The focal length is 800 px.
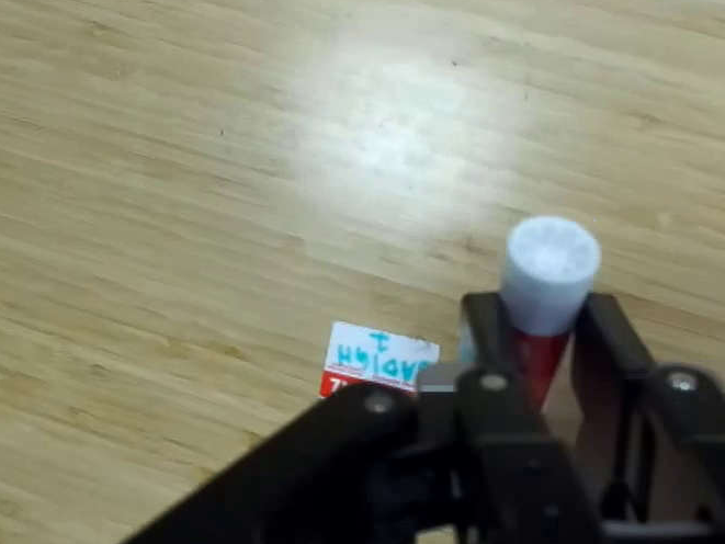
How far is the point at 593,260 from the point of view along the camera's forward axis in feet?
0.516

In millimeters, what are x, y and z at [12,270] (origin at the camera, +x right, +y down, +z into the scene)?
(-168, -1, 397)

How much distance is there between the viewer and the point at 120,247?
38.8 centimetres

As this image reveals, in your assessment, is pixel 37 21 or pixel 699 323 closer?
pixel 699 323

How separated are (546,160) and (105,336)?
0.732 ft

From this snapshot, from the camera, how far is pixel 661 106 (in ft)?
1.119

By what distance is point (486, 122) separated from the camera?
1.166 feet

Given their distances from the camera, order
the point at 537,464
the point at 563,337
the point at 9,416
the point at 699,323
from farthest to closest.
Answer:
1. the point at 9,416
2. the point at 699,323
3. the point at 563,337
4. the point at 537,464

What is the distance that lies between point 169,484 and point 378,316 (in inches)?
5.16

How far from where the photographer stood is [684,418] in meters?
0.116

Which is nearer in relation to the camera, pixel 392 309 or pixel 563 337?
pixel 563 337

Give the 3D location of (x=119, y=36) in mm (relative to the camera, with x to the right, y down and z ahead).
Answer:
(-114, -110, 380)

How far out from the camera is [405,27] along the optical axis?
358 millimetres

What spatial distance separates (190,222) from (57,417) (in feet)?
0.382

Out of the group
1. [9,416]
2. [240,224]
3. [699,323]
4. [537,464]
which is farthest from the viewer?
[9,416]

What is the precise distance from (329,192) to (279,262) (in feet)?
0.133

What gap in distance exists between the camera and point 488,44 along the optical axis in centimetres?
35.2

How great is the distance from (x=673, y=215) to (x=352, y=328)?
0.499 ft

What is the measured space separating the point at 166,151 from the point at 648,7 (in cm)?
22.7

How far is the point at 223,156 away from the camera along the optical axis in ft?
1.238

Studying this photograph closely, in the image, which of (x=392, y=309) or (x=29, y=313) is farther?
(x=29, y=313)

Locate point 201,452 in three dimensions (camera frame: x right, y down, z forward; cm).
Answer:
(-7.6, 8.6, 39.0)

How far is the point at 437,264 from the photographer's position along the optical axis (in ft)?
1.196
